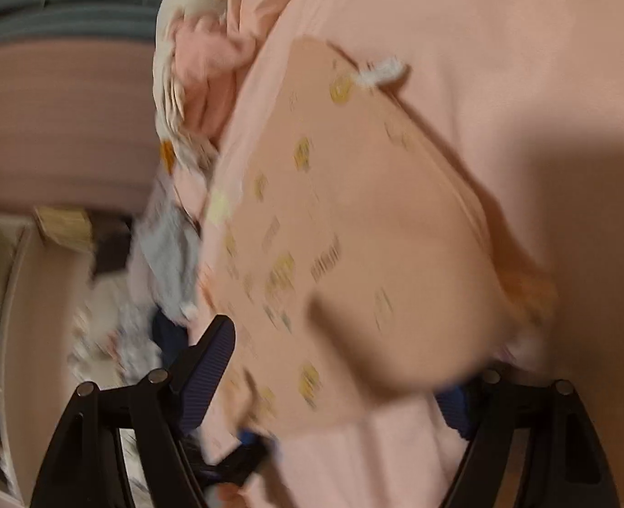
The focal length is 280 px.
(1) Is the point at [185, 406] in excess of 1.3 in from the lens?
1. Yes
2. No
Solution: 1.
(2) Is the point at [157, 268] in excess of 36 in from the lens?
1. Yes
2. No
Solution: 2.
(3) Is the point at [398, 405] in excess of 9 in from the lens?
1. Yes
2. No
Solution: 2.
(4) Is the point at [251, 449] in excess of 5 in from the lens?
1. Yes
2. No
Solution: 1.
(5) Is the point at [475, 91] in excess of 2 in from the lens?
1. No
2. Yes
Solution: 2.
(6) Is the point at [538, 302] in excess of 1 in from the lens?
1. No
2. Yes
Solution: 2.
